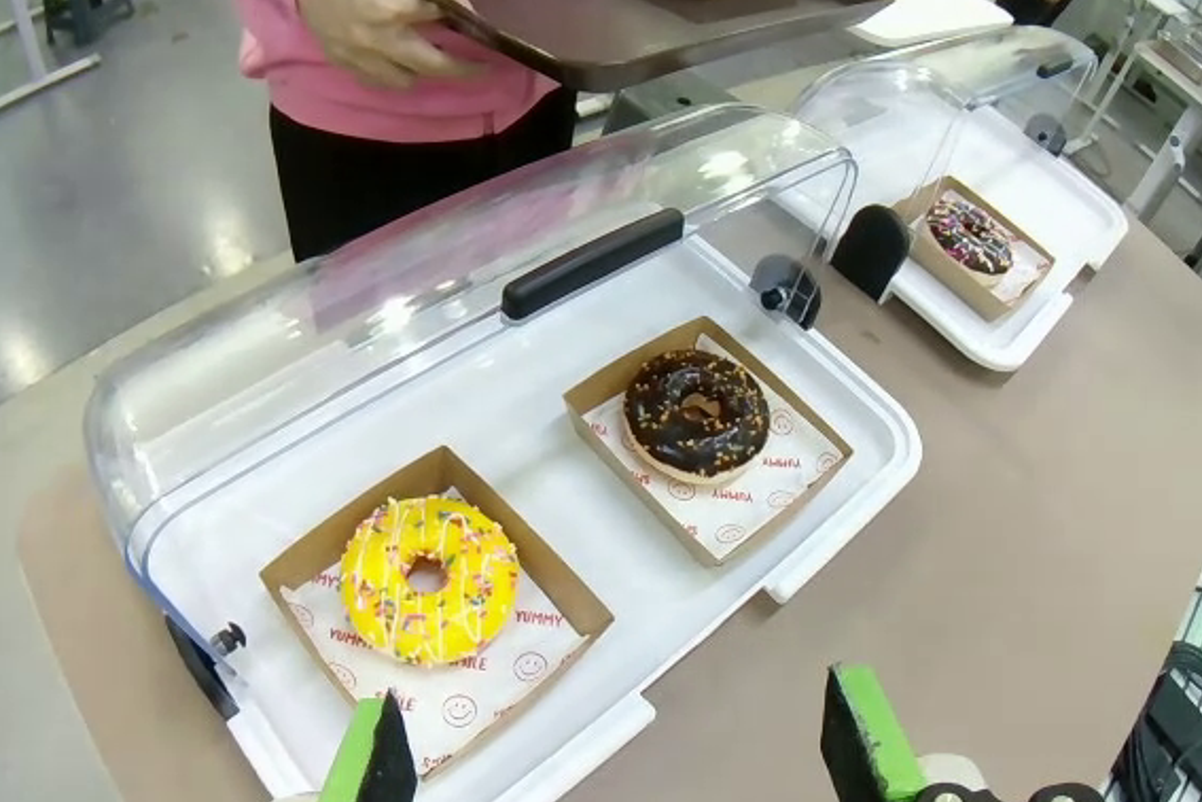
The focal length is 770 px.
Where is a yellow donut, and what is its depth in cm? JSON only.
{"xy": [442, 626], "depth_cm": 37.9}
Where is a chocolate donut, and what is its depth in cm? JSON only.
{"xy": [696, 414], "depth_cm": 47.8}
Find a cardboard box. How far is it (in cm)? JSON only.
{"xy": [611, 378], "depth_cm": 48.7}
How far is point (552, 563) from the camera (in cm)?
41.3
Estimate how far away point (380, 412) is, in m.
0.48
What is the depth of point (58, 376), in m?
1.44
